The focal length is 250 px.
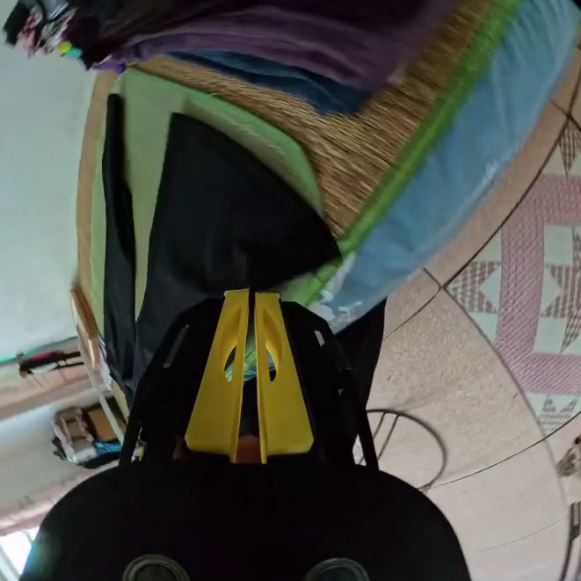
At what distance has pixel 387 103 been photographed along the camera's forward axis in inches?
6.43

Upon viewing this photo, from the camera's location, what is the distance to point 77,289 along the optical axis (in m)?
1.301

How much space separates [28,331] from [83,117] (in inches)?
63.12

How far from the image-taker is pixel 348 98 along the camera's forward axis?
166 millimetres

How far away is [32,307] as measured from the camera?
3.498 feet

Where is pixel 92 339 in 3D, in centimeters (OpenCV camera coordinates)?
(-119.3, 29.7, 117.0)

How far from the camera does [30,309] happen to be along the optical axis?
1.058 metres

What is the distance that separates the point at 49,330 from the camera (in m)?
1.317

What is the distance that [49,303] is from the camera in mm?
1173

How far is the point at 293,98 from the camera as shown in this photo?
214mm

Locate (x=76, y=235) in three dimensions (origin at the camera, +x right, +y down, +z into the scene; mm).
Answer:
(-1197, -334, 1038)

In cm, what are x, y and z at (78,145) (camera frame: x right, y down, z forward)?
(-91.2, -67.5, 72.5)

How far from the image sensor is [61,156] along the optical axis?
0.692 meters
